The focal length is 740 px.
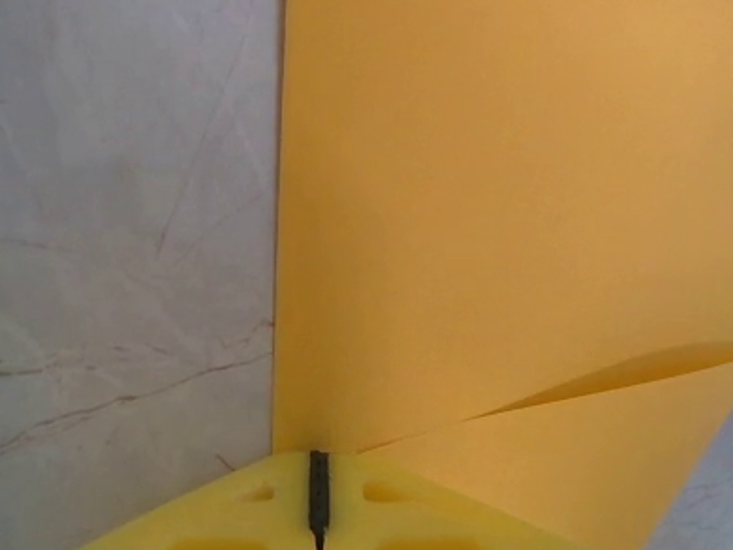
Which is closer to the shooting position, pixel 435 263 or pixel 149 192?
pixel 149 192

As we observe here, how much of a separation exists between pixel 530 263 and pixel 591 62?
28 millimetres

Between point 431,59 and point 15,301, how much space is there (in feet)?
0.171

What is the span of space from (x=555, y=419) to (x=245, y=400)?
0.055 metres

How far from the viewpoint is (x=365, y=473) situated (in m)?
0.085

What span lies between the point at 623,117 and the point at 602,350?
37 mm

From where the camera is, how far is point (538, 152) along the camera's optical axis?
0.099 m

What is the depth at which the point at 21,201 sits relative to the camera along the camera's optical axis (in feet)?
0.216

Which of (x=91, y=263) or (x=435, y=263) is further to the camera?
(x=435, y=263)

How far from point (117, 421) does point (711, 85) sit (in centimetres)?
9.8

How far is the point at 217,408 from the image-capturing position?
3.34 inches

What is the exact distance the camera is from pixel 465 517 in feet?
0.247

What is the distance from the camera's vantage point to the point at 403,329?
9.6cm

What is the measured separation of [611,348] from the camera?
0.121 metres

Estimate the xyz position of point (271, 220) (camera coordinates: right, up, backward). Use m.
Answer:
(-0.010, 0.006, -0.081)

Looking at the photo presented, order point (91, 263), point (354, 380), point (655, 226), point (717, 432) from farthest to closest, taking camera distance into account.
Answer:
point (717, 432) → point (655, 226) → point (354, 380) → point (91, 263)

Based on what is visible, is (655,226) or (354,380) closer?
(354,380)

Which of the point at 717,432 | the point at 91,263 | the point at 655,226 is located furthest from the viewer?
the point at 717,432

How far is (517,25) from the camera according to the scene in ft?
0.296

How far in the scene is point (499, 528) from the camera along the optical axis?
73 millimetres

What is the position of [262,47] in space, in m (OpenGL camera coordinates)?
(-0.011, 0.023, -0.073)

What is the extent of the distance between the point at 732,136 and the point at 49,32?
0.105m

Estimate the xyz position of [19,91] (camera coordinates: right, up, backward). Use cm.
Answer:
(-3.1, 1.6, -6.3)
